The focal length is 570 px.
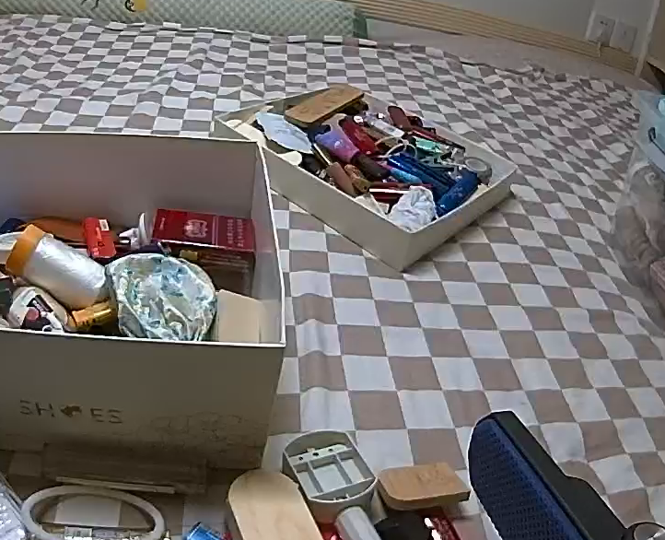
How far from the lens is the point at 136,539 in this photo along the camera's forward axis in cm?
28.4

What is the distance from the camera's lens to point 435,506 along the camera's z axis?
0.34 m

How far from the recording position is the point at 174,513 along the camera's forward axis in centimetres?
31.6

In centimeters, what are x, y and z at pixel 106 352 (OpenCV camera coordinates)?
(-11.6, 4.4, 27.6)

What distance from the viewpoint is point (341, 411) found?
1.335 feet

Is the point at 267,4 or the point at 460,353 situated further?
the point at 267,4

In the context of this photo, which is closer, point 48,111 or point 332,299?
point 332,299

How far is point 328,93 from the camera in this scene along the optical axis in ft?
2.54

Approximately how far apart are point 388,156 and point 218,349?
458mm

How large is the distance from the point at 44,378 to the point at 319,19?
1.13m

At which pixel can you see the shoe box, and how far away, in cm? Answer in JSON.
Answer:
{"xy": [52, 357], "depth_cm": 27.3}

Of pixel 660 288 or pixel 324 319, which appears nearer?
pixel 324 319

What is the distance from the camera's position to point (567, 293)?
588mm

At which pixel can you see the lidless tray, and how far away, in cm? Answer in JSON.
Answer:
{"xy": [375, 172], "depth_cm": 64.8}

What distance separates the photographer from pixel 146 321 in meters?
0.37

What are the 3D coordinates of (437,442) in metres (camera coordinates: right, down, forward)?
(0.080, 0.125, 0.398)

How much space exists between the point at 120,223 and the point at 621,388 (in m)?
0.50

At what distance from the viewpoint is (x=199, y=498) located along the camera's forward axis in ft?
1.08

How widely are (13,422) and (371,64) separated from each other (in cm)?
98.8
